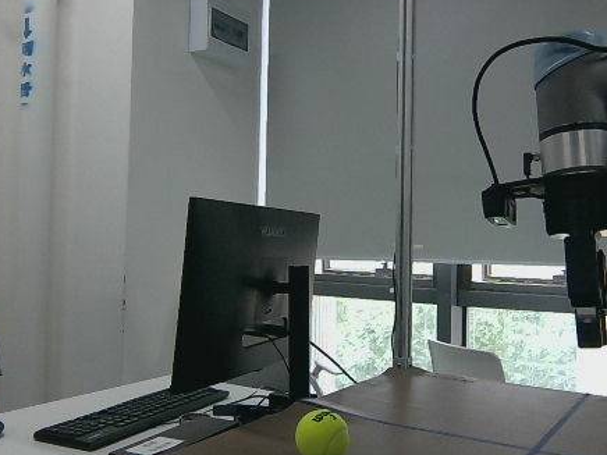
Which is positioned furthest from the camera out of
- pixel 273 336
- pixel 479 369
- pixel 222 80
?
pixel 222 80

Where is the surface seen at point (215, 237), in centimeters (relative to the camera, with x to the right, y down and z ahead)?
(-14.8, 1.6, 109.4)

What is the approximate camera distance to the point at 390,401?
1.12 meters

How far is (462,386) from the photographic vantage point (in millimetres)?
1249

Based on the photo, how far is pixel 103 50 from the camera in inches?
97.17

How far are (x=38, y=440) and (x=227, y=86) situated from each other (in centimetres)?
196.1

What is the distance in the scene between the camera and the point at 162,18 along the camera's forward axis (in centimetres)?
254.6

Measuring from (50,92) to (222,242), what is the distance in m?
1.72

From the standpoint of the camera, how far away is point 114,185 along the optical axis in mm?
2417

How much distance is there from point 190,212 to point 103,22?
67.45 inches

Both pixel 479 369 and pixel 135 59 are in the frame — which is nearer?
pixel 479 369

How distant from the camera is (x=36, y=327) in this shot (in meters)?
2.49

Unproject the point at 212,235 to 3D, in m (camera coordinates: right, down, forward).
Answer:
(-0.152, 0.014, 1.089)

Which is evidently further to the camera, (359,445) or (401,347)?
(401,347)

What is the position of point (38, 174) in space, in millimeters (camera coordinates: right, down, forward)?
(-997, -200, 2493)

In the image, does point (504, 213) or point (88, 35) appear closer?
point (504, 213)

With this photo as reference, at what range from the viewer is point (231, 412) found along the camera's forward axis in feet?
4.20

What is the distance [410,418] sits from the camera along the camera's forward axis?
1.03 metres

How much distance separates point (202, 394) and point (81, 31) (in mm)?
1642

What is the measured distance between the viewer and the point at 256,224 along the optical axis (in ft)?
4.03

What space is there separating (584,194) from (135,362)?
208.9 cm

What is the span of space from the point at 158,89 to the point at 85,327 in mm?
943

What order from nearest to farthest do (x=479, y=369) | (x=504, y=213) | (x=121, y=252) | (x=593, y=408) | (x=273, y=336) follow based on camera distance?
(x=504, y=213) < (x=593, y=408) < (x=273, y=336) < (x=479, y=369) < (x=121, y=252)
